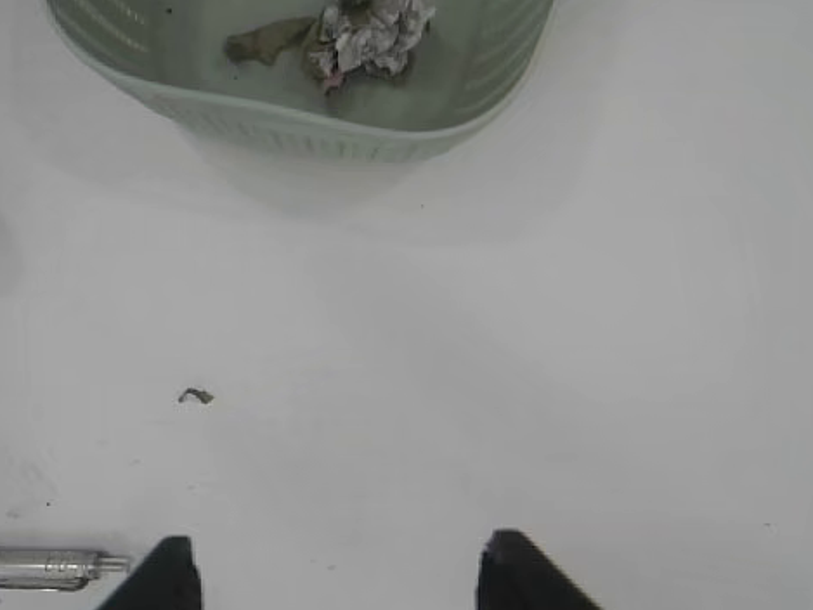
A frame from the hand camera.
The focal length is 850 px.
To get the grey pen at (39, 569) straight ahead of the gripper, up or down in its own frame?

down

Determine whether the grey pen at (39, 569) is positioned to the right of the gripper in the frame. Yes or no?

No.

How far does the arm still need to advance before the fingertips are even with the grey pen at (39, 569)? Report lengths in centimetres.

17.5

